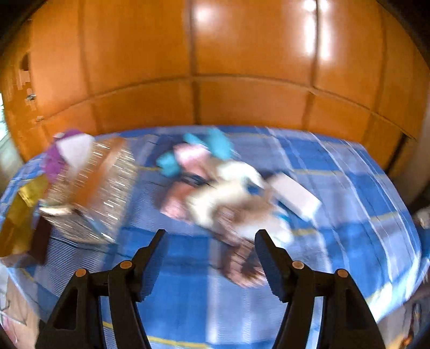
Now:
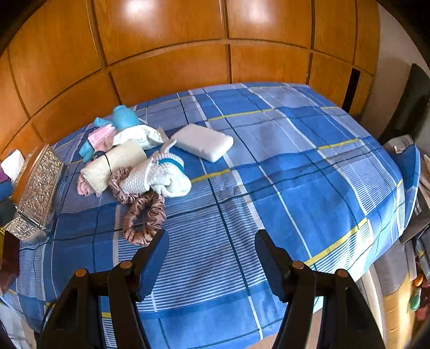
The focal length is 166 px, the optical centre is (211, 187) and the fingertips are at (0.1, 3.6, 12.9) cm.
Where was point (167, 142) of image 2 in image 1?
[268, 190]
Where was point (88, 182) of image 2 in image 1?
[189, 210]
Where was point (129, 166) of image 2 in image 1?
[234, 205]
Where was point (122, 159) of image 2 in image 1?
[229, 196]
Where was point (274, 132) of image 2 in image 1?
[344, 200]
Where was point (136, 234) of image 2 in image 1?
[242, 277]
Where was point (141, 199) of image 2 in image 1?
[249, 244]
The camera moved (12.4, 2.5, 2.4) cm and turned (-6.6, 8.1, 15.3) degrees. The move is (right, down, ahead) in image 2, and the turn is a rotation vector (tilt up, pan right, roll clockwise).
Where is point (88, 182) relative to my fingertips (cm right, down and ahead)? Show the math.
Same point in image 1: (189, 210)
Lens distortion: too large to triangulate
Estimated depth ≈ 18.8 cm
Right of the camera ≈ -17.4 cm
Down from the camera ≈ -0.8 cm
From the fingertips = (right, down, depth) − fingertips = (-17.4, -0.8, 18.8) − (0.1, 3.6, 12.9) = (-17.5, -4.4, 5.9) cm
Is that point where the fingertips would close? no
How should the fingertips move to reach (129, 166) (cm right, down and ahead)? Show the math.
Same point in image 1: (234, 205)
Lens distortion: too large to triangulate
Estimated depth ≈ 21.6 cm
Right of the camera ≈ -11.8 cm
Down from the camera ≈ -3.0 cm
From the fingertips = (right, down, depth) − fingertips = (-11.8, -3.0, 21.6) − (0.1, 3.6, 12.9) = (-11.9, -6.6, 8.7) cm
Is that point where the fingertips would close? no
